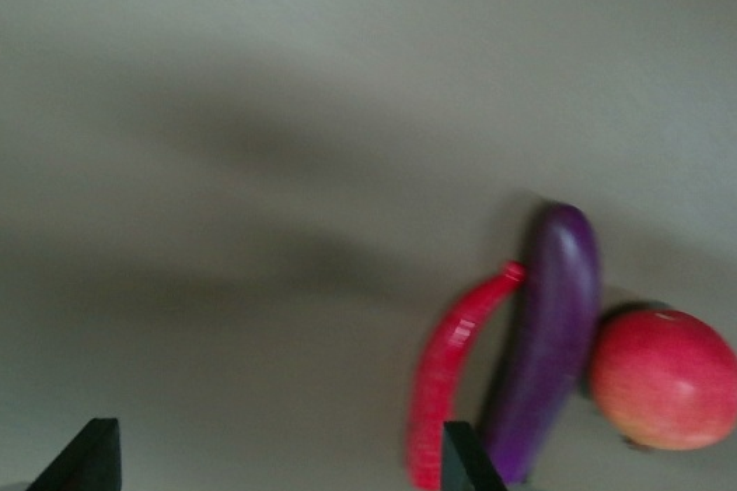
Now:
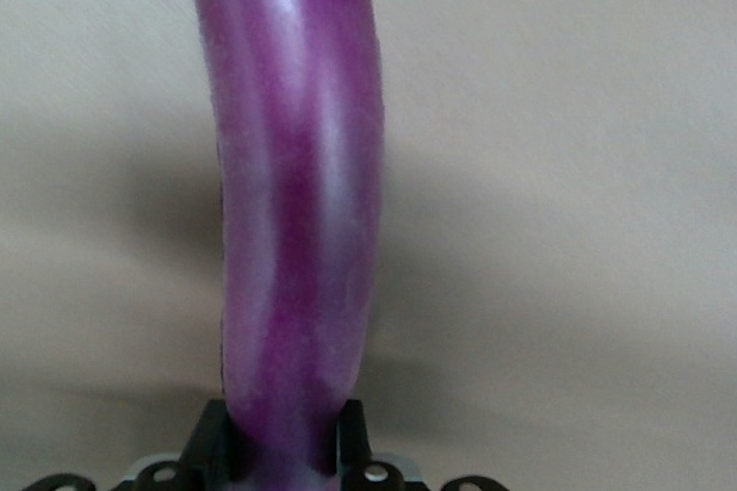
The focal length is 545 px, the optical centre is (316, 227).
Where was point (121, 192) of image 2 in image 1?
[430, 285]
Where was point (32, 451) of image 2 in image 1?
[365, 412]
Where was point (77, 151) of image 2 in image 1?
[413, 267]
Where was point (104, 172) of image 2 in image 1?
[424, 276]
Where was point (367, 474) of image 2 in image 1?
on the gripper
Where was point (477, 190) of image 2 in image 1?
[608, 278]
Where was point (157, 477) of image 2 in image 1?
on the gripper
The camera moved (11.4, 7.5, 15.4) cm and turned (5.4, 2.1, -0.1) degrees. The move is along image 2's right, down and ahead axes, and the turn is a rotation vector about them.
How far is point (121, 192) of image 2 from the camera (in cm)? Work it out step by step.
Match in image 1: (430, 285)
Lens distortion: small
With the camera's turn undone = (430, 285) rotated by (-5.4, -2.1, 0.1) degrees = (411, 337)
Parallax in x = 411 − 121 = 290 px
Pixels from centre = 411 − 316 = 95 px
Depth = (focal length × move right − pixels from centre × move ahead) / parallax = (545 × 11.4 − 95 × 15.4) / 290 = (6213 − 1463) / 290 = 4750 / 290 = 16.4 cm
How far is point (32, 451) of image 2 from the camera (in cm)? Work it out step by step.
Match in image 1: (365, 412)
Lens distortion: small
With the camera's turn undone = (365, 412) rotated by (-5.4, -2.1, 0.1) degrees = (346, 471)
Parallax in x = 346 − 32 = 314 px
Pixels from centre = 346 − 316 = 30 px
Depth = (focal length × move right − pixels from centre × move ahead) / parallax = (545 × 11.4 − 30 × 15.4) / 314 = (6213 − 462) / 314 = 5751 / 314 = 18.3 cm
